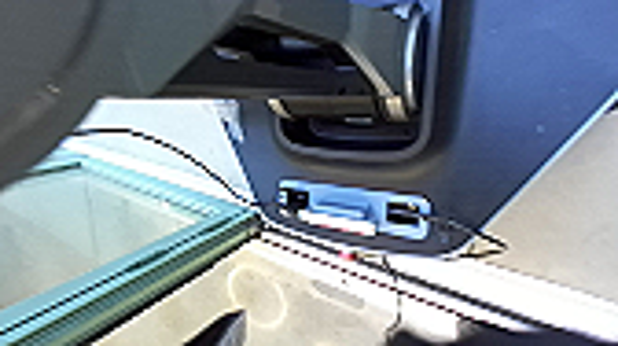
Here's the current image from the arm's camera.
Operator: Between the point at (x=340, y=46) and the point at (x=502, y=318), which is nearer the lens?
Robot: the point at (x=340, y=46)
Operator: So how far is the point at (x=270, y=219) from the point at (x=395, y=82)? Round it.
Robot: 0.32 meters
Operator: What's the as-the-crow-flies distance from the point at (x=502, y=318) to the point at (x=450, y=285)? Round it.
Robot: 0.11 meters
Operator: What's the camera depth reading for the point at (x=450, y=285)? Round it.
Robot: 0.72 meters
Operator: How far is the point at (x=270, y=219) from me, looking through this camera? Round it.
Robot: 0.55 meters
